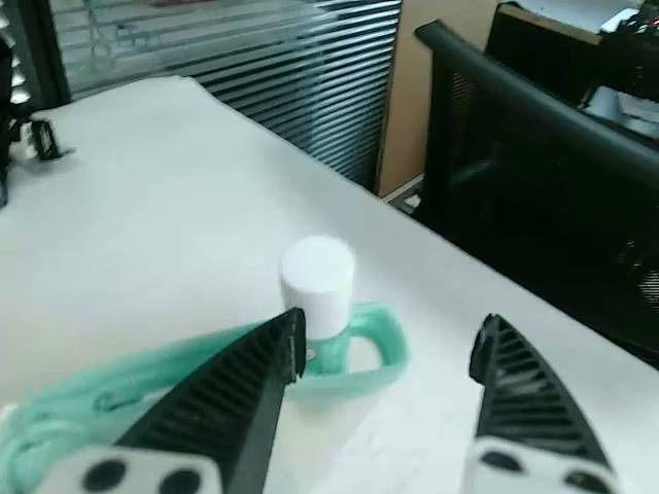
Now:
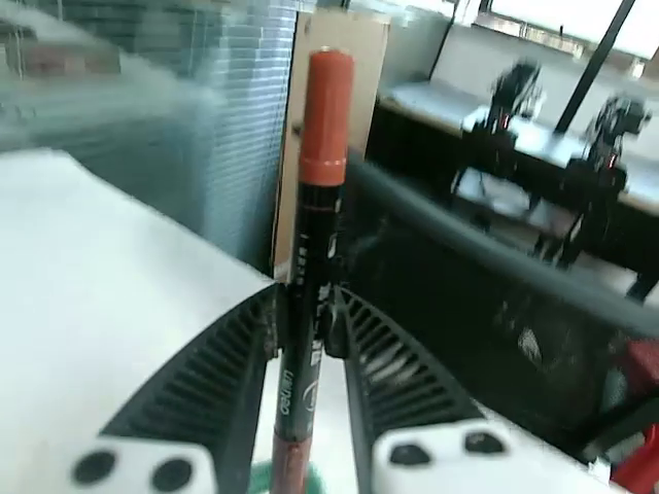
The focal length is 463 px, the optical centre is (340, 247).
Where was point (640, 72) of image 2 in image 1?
out of view
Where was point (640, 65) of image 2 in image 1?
out of view
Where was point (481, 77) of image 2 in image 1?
out of view
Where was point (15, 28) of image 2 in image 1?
out of view
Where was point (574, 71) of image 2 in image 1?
out of view
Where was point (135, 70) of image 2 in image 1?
out of view
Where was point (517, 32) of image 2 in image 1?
out of view
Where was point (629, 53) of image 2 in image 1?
out of view
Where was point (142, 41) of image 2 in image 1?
out of view
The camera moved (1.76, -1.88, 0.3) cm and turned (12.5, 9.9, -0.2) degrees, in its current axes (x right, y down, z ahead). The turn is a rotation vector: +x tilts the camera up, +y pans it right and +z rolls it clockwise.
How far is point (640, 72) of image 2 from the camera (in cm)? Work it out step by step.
Match in image 1: out of view, so can't triangulate
Depth ~ 160.3 cm
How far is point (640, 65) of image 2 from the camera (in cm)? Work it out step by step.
Match in image 1: out of view, so can't triangulate
Depth ~ 159.8 cm
